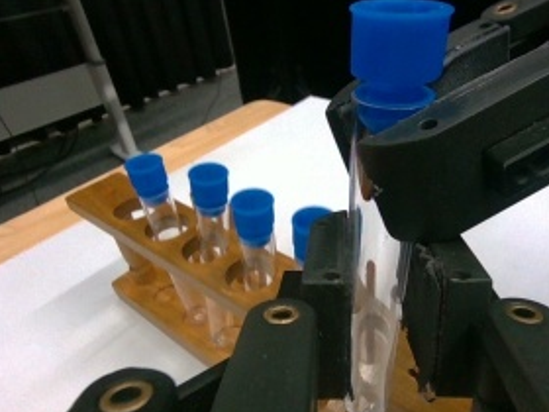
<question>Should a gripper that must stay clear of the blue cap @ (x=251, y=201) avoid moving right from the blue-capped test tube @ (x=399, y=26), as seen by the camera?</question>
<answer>No</answer>
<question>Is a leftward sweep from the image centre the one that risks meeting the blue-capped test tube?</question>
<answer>No</answer>
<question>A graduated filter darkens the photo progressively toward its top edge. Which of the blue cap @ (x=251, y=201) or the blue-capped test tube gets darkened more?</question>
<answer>The blue-capped test tube</answer>
